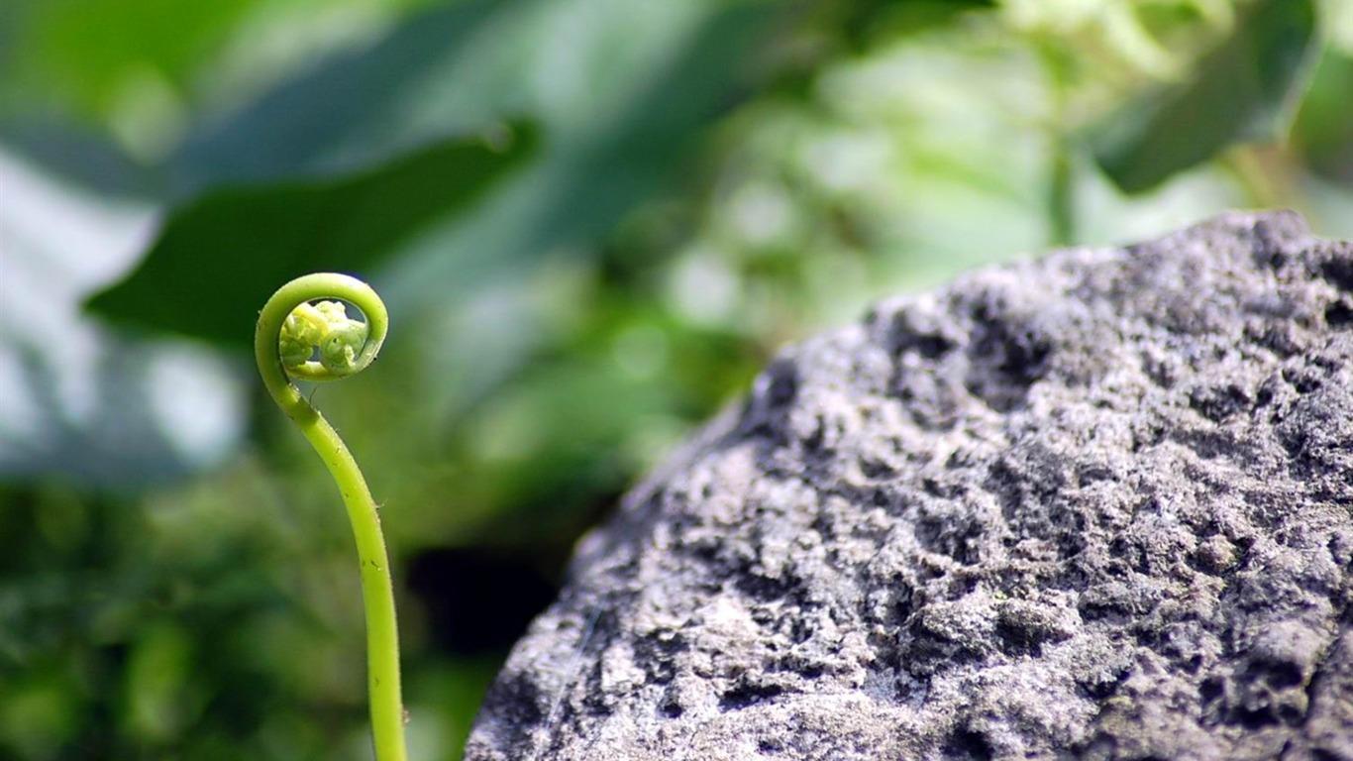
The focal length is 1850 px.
Not the pixel distance, the real one: how far is the blurred green leaf at x=300, y=235 from point x=724, y=489?
Answer: 3.8 in
distance from point x=952, y=304 to point x=93, y=181?
Answer: 7.0 in
does point x=724, y=489 sit closer to the lens than the blurred green leaf at x=300, y=235 does
Write 1 for yes and 0 for no.
Answer: 1
How far is point x=93, y=181 from me, looking through this camera?
Answer: 11.8 in
Which is nearer to the camera, would you say: point x=226, y=155 or point x=952, y=304?
Answer: point x=952, y=304
